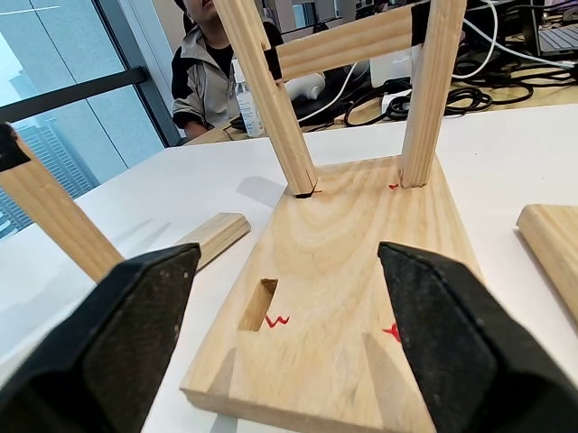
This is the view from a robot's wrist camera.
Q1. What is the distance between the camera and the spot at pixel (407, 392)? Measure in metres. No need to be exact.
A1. It's about 0.10m away.

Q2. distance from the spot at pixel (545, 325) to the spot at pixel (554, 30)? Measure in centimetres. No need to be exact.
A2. Somewhere around 87cm.

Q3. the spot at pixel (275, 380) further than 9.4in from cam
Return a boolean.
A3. false

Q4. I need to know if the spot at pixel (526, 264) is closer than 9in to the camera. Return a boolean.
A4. true

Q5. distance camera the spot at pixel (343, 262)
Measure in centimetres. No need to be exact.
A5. I'd estimate 16cm.

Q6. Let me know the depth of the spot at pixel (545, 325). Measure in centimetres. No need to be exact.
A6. 13cm from the camera.

